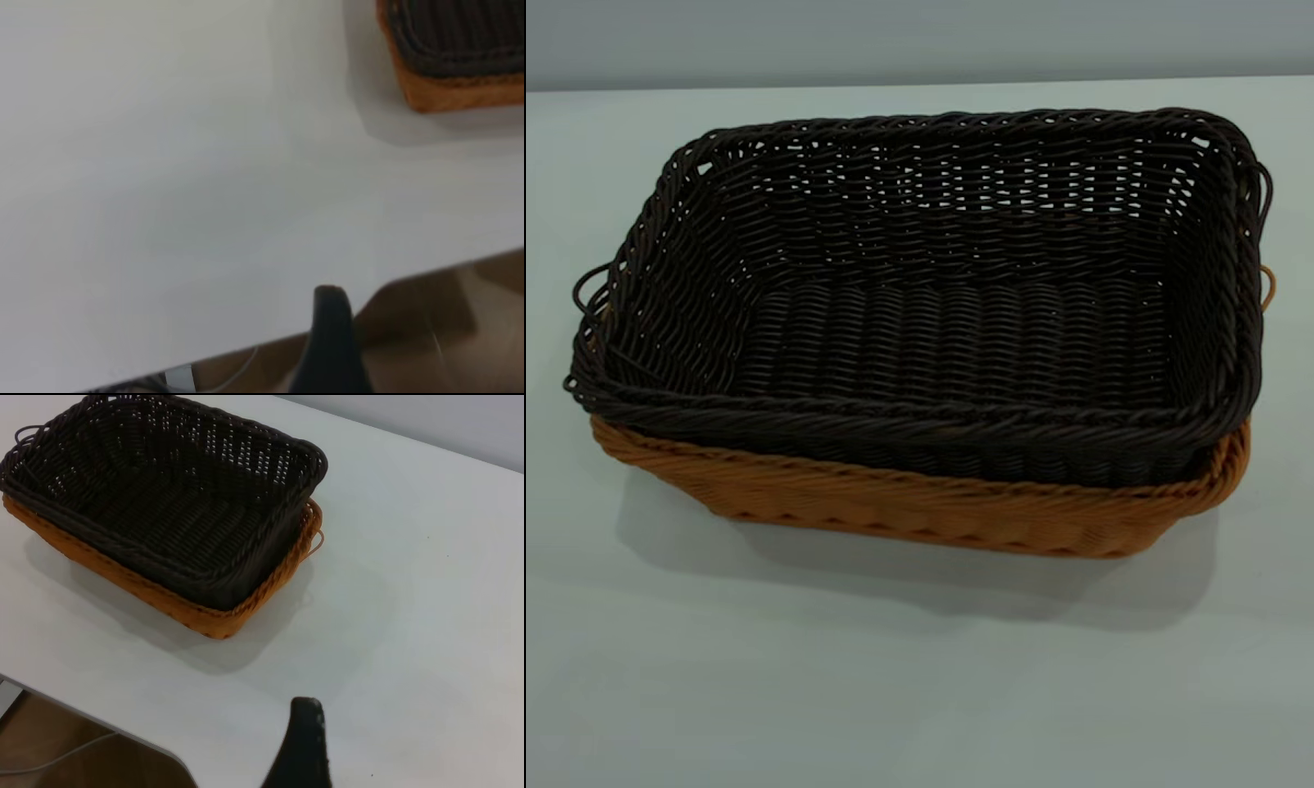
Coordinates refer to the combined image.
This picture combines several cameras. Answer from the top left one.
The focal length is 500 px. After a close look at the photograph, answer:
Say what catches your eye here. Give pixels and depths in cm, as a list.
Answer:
- brown basket [450, 91]: 41.1 cm

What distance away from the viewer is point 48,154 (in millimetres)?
499

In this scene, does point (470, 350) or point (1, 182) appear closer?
point (1, 182)

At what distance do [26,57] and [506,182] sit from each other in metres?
0.500

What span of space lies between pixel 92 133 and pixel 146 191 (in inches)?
3.40

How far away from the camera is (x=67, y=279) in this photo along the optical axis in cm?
45.3

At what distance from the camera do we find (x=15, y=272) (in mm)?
458

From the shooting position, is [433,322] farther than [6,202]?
Yes

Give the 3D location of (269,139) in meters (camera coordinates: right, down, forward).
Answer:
(0.001, -0.062, 0.494)

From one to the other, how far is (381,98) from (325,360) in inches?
17.45

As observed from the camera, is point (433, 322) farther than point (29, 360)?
Yes

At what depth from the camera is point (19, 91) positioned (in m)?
0.526

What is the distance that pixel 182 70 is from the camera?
0.529m

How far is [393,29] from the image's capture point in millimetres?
414

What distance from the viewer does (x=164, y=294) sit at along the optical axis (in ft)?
1.447

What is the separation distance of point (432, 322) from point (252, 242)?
832mm

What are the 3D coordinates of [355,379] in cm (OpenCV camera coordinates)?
(1.5, 3.0, 8.5)

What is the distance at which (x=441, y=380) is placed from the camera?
1.112m
